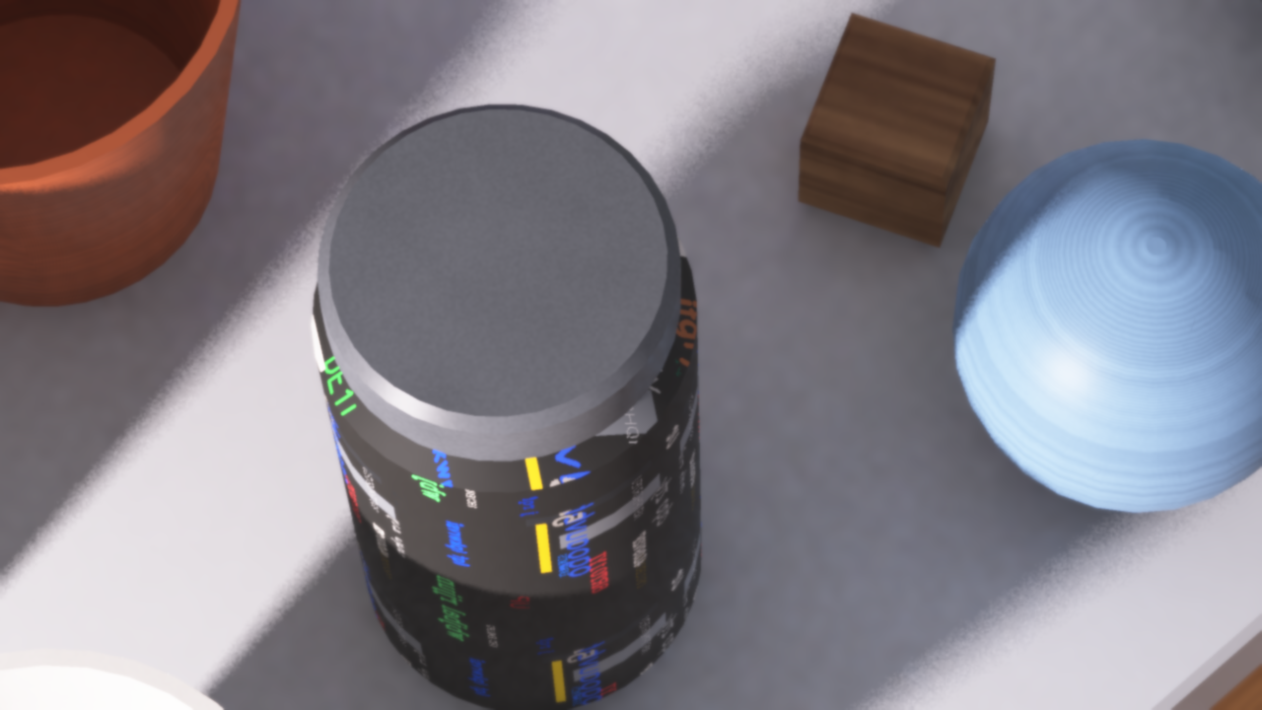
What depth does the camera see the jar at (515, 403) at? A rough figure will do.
0.65 meters
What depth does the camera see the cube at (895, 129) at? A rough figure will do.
0.79 meters
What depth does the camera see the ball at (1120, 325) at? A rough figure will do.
0.73 meters
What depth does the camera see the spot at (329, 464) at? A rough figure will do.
0.79 meters
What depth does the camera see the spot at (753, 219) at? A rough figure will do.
0.81 meters
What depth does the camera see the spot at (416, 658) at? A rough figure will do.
0.76 meters
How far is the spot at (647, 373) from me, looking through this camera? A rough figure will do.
0.66 meters
